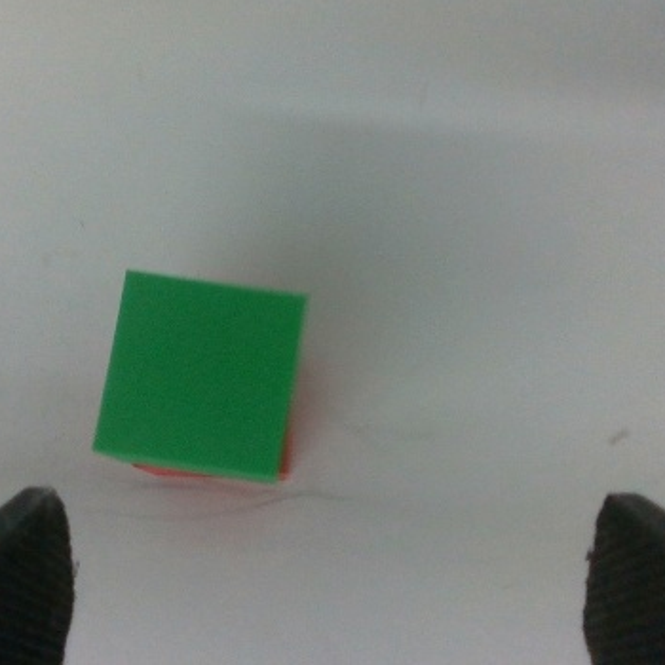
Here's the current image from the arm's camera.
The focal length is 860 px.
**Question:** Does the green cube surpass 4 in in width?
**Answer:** no

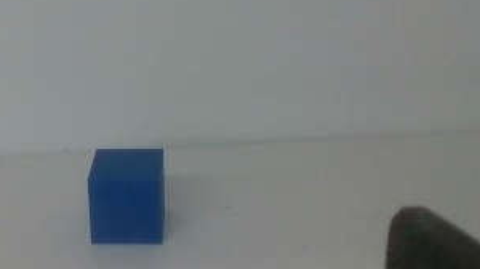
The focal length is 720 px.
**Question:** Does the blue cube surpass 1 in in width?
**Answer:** yes

